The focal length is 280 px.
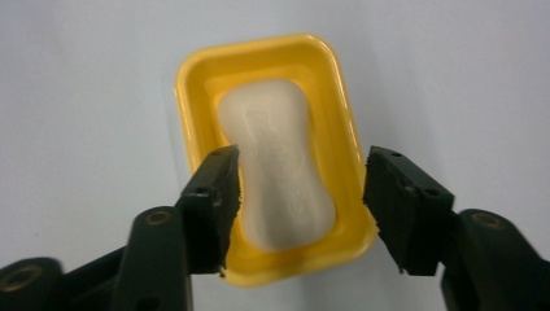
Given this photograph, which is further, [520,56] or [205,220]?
[520,56]

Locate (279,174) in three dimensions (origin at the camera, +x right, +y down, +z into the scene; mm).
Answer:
(3, 9, 142)

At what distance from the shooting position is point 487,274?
0.053 metres

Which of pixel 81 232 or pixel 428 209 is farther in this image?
pixel 81 232

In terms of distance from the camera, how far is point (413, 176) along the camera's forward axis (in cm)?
7.7

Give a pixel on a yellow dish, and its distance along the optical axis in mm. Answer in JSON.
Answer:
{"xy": [196, 84], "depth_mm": 158}

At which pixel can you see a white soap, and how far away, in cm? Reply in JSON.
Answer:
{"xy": [282, 161], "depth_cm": 14.3}

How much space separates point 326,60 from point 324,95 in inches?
0.78

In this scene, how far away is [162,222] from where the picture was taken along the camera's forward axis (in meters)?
0.067

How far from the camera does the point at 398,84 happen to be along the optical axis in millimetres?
200

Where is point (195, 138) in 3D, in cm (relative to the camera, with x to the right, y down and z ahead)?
(-4.1, -1.0, 14.8)

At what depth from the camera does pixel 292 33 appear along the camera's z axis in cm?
19.6

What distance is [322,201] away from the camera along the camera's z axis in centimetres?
14.5

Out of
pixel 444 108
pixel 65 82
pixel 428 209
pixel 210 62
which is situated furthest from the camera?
pixel 444 108

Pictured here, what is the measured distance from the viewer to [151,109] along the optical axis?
18.1 centimetres

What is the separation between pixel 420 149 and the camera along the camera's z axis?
0.196 metres

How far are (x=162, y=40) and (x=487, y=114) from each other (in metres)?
0.235

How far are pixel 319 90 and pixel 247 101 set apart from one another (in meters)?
0.050

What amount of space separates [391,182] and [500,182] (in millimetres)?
174
